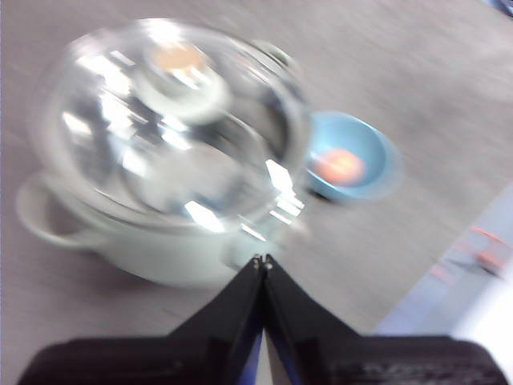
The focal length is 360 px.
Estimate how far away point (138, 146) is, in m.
0.388
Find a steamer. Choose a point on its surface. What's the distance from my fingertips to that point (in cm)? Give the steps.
Where the fingertips would meet: pixel (262, 266), depth ≈ 13.3 cm
Steamer: pixel (161, 193), depth ≈ 37.4 cm
Ahead = object depth - fingertip depth = 37.4 - 13.3 = 24.1 cm
Right of the fingertips ≈ -10.4 cm
Down from the fingertips ≈ -2.6 cm
Straight-line distance = √(ahead² + right² + down²) = √(24.1² + (-10.4)² + (-2.6)²) = 26.4 cm
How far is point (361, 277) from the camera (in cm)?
41.7
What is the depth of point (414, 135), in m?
0.550
